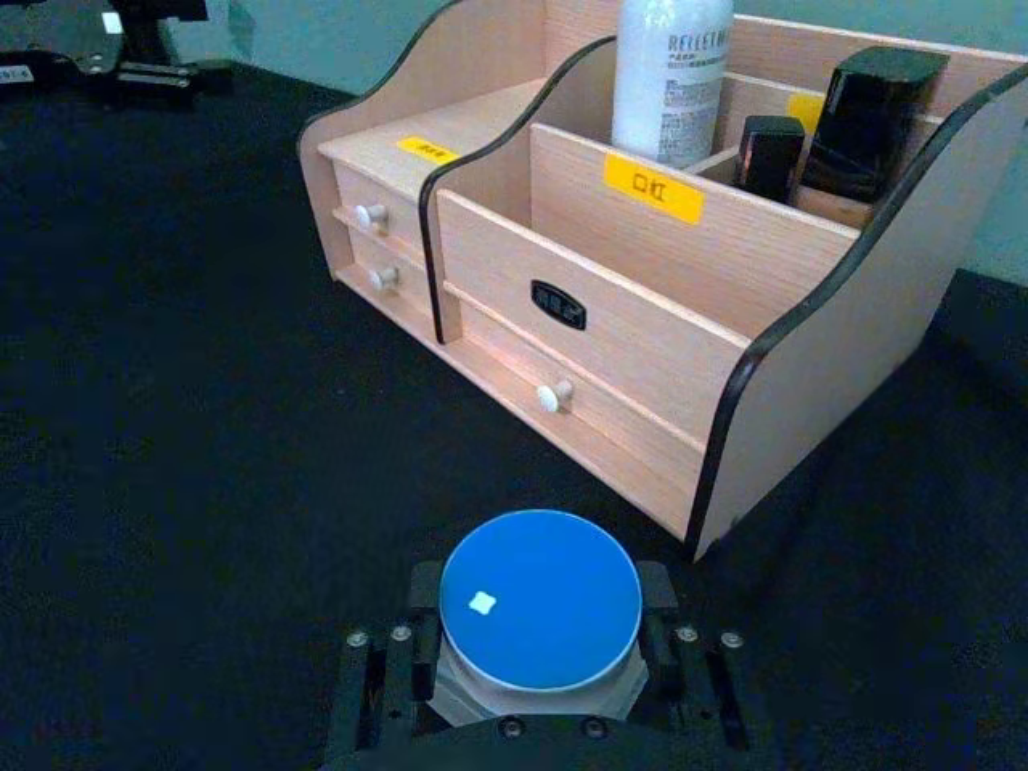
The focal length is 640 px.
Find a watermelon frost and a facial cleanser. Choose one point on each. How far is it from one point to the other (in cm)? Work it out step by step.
Watermelon frost: at (538, 599), depth: about 14.4 cm
Facial cleanser: at (673, 73), depth: about 24.4 cm
Gap across the image: about 18.0 cm
Depth gap = 24.4 - 14.4 = 10.0 cm
Total distance = sqrt(gap across the image^2 + depth gap^2) = sqrt(18.0^2 + 10.0^2) = 20.6 cm
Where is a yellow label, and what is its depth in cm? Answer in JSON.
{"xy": [654, 188], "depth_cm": 25.5}
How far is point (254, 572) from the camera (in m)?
0.241
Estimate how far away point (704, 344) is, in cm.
19.6
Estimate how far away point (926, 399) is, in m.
0.289
